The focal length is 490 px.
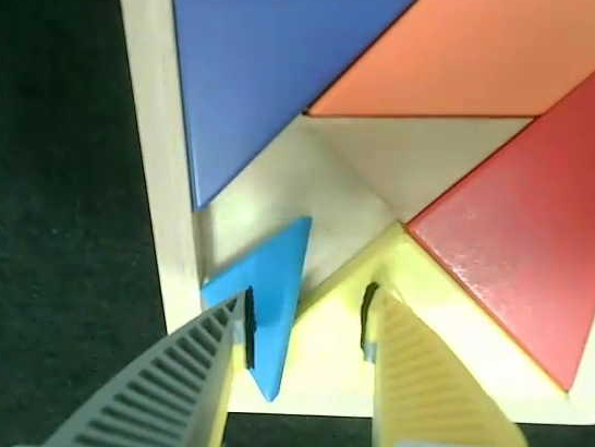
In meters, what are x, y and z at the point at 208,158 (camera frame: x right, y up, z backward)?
(-0.022, 0.016, -0.123)

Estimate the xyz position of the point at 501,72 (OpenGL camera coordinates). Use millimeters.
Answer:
(45, 34, -113)

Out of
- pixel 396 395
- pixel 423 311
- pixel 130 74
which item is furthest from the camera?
pixel 423 311

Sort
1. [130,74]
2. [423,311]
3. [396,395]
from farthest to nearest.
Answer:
[423,311] > [130,74] > [396,395]

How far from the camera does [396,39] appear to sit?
0.11 meters

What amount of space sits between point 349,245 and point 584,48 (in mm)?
70

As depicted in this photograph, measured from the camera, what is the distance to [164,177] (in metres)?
0.12

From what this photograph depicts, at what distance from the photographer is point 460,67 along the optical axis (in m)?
0.11

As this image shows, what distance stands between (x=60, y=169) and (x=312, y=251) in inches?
2.69

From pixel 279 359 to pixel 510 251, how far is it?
67 mm

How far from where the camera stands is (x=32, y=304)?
0.14 metres

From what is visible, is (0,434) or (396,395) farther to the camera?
(0,434)

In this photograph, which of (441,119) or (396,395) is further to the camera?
(441,119)

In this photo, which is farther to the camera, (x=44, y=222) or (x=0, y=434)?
(x=0, y=434)

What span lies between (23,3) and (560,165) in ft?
0.42

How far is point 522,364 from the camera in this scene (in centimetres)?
14.3

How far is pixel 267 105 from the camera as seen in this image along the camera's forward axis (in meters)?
0.12

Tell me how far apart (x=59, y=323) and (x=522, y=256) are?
12.9 cm

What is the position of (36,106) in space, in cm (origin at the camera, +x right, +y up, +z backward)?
(-6.2, 2.8, -11.6)

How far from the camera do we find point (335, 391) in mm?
146

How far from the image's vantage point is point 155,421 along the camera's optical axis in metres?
0.08

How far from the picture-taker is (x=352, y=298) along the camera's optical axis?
0.444 feet
